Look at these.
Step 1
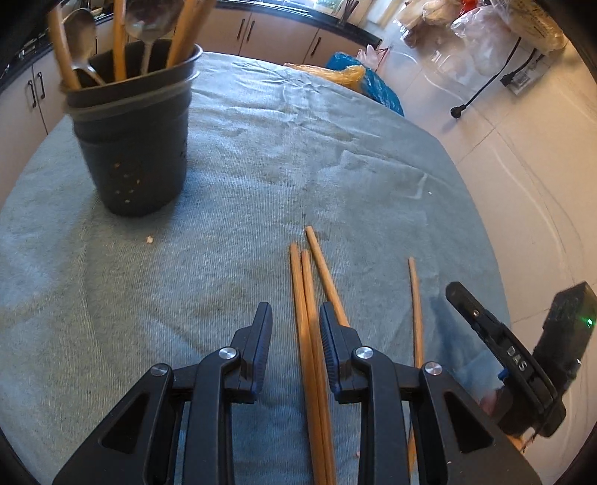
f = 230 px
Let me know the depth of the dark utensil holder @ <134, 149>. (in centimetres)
8.6 cm.
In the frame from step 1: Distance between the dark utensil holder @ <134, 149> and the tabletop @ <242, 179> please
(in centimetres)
9.7 cm.
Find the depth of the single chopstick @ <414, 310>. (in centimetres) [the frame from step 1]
18.0 cm.
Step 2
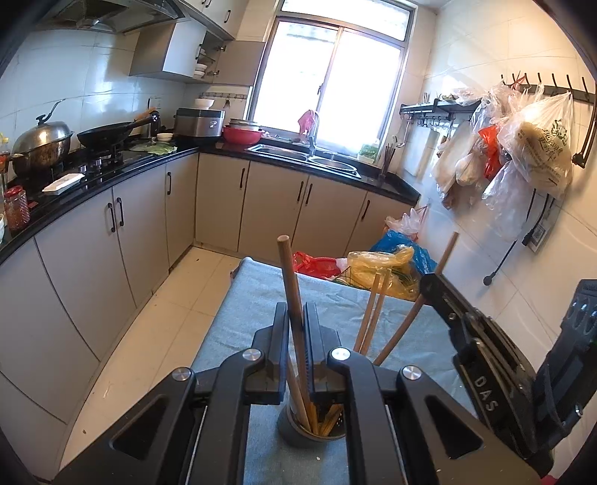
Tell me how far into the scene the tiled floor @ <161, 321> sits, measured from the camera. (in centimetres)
102.7 cm.
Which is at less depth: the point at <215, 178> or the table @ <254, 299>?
The table @ <254, 299>.
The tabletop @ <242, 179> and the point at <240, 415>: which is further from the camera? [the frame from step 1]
The tabletop @ <242, 179>.
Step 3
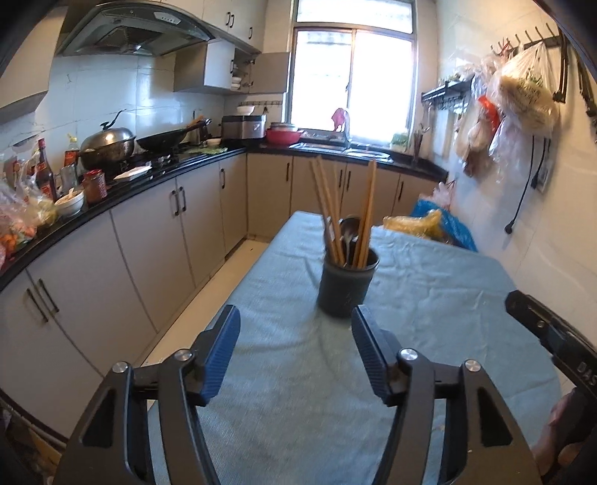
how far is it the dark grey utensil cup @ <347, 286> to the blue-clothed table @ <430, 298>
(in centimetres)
21.5 cm.
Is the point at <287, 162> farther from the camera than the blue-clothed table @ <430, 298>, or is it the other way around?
The point at <287, 162>.
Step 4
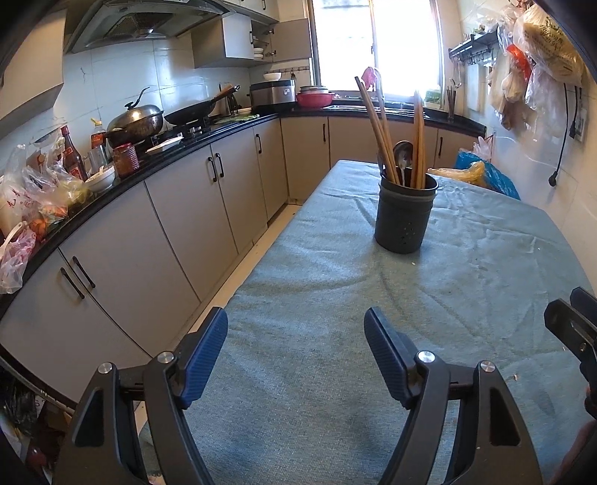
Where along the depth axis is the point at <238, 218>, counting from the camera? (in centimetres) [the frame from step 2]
148.5 cm.
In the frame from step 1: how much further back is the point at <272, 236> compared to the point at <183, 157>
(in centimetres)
3.2 cm.
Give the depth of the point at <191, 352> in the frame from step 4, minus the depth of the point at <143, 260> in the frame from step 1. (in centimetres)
-4.4 cm.
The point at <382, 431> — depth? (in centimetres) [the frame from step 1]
4.1 cm.
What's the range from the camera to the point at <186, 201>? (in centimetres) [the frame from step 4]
87.1 cm.
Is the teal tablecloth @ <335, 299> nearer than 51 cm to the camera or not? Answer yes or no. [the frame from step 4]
Yes.
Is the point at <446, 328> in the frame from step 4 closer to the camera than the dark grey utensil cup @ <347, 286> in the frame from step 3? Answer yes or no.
Yes.
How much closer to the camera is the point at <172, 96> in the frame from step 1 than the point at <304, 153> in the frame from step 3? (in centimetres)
136.1 cm.
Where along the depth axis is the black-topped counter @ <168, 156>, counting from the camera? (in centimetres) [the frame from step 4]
72.2 cm.
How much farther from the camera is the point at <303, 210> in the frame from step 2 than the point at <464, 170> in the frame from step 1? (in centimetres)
94.4 cm.
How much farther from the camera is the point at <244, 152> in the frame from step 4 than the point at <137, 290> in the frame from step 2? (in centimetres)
20.1 cm.
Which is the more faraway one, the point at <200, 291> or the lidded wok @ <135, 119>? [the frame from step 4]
The point at <200, 291>.
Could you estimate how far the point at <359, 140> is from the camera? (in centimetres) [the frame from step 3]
184.5 cm.
